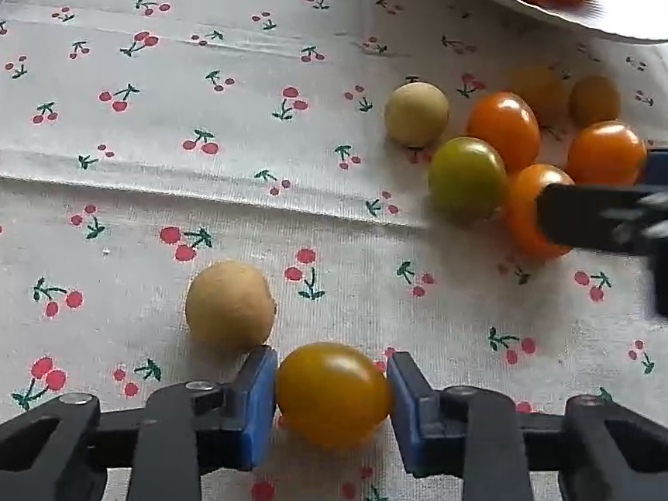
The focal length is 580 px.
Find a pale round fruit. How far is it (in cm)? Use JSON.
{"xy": [229, 306], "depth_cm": 15.8}
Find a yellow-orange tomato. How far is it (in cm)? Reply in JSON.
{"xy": [501, 117], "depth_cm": 21.5}
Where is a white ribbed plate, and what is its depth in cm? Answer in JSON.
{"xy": [647, 1], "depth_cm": 29.1}
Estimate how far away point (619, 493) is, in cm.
6.2
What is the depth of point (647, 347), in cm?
19.5
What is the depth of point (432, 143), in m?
0.227
